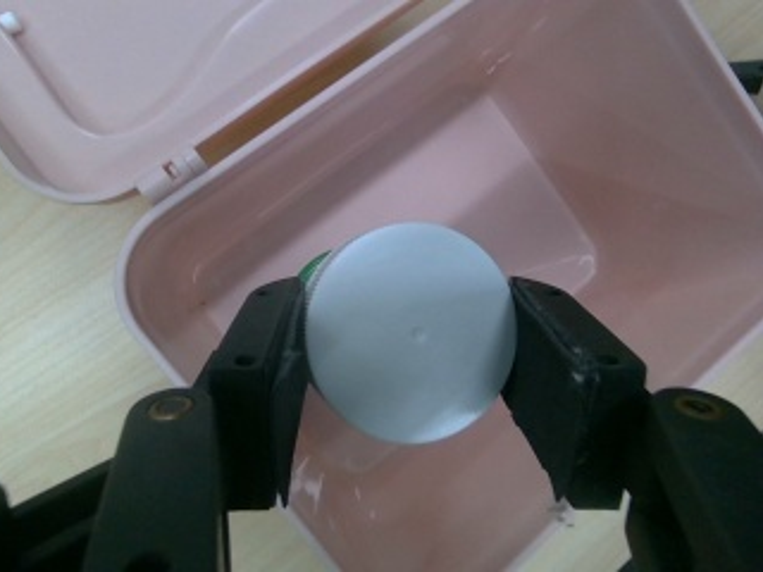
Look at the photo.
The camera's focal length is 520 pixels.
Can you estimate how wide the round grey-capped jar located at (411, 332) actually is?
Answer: ~0.038 m
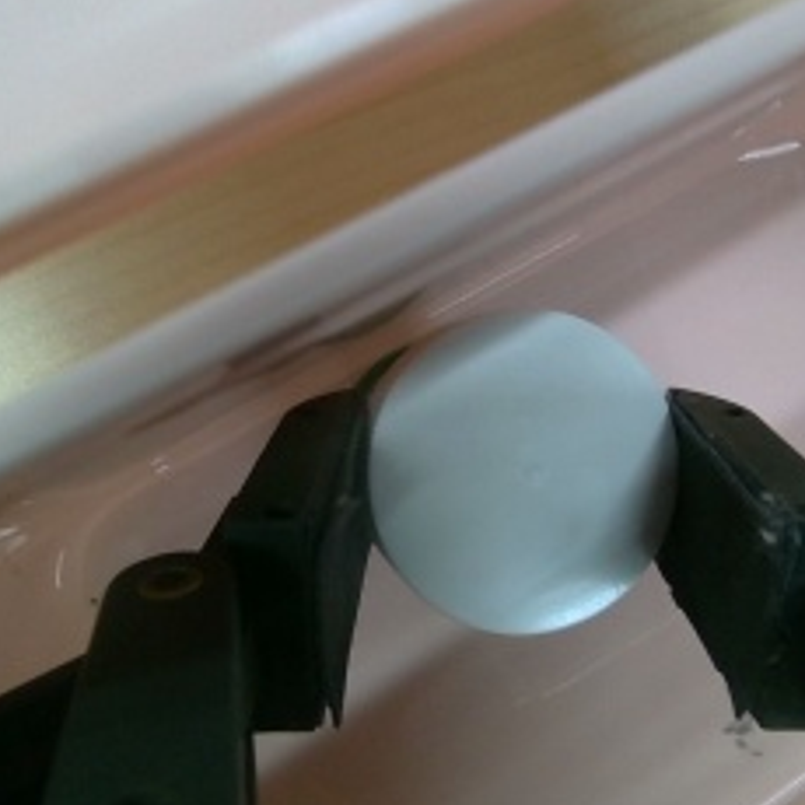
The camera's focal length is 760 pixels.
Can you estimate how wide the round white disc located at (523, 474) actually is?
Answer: ~0.038 m
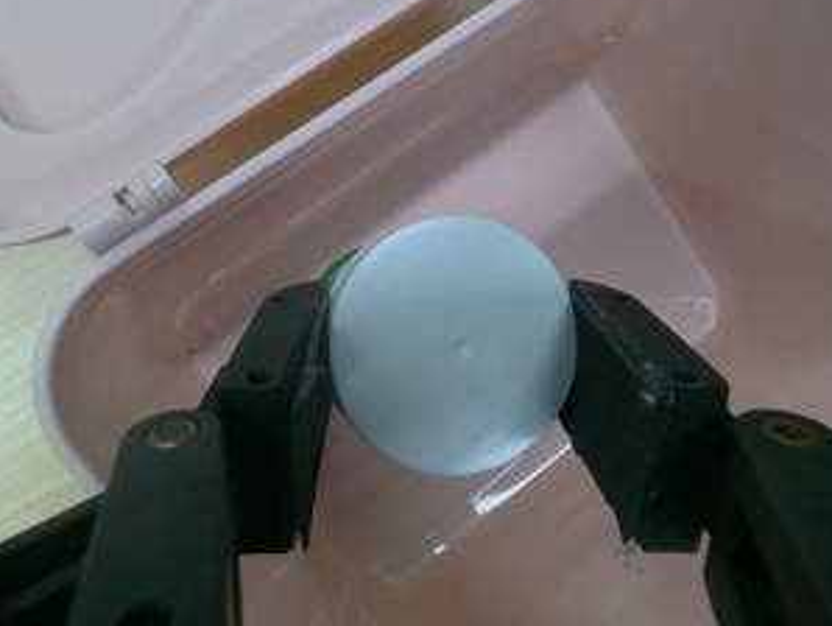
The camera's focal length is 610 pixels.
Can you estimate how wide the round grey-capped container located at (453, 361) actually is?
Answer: ~0.038 m
